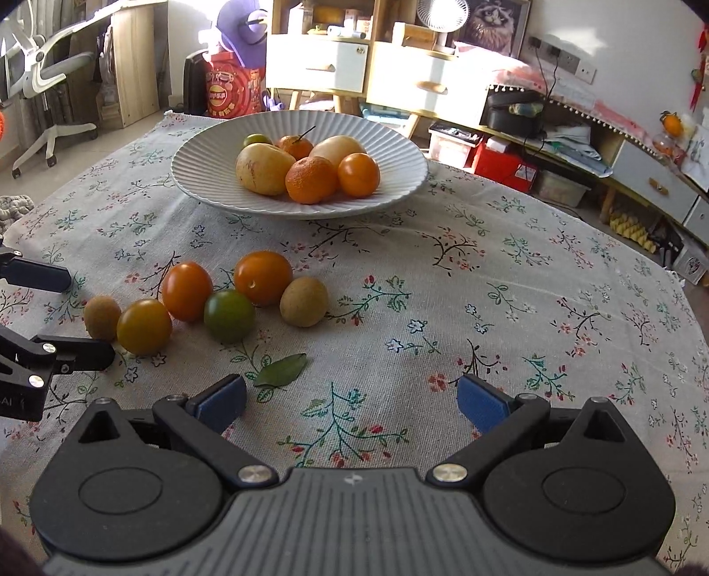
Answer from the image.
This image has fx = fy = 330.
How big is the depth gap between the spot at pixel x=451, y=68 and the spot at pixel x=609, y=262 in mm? 553
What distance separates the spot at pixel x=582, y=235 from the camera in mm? 289
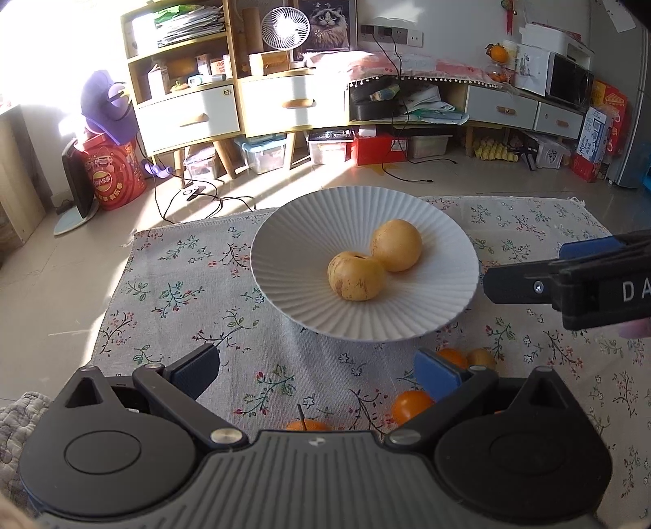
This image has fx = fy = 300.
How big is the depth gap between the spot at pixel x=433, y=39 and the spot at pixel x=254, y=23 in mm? 225
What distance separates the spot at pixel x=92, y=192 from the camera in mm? 1038
